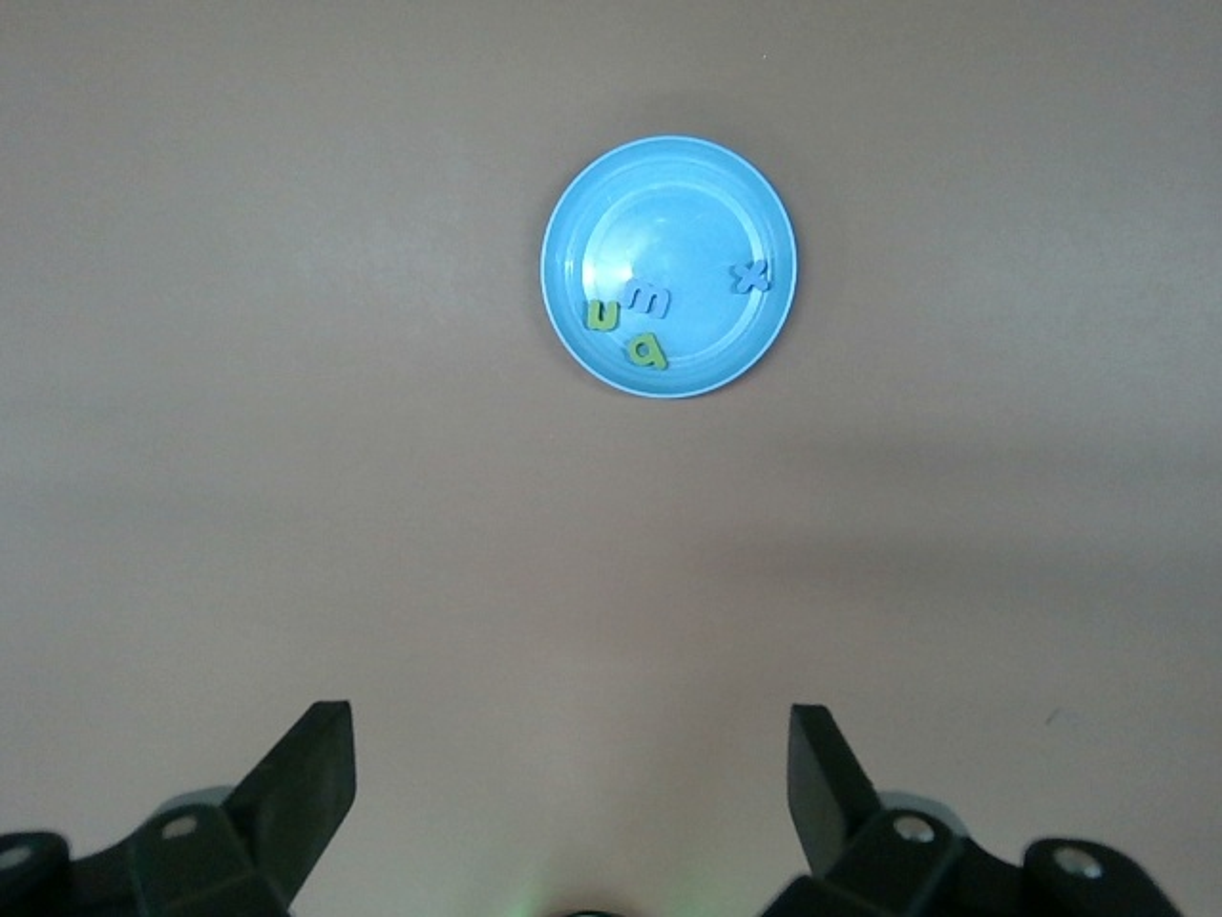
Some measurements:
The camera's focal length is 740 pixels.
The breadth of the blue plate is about one hundred ninety-eight millimetres.
